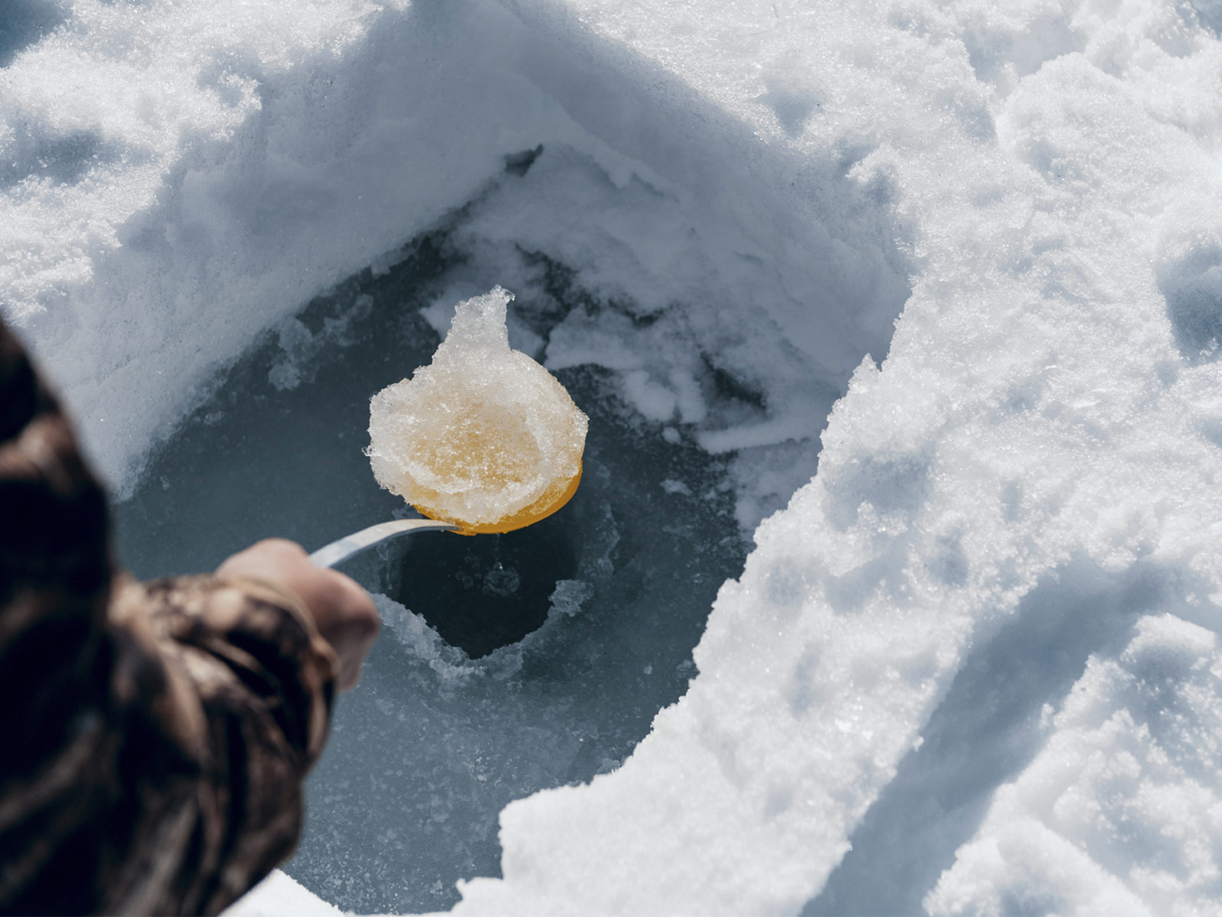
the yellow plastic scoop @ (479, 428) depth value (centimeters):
67.3
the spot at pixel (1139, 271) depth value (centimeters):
64.3
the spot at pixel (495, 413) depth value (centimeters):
67.7
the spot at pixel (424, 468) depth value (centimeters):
66.1
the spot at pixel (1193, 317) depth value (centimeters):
63.5
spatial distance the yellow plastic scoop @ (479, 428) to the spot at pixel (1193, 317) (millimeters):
397
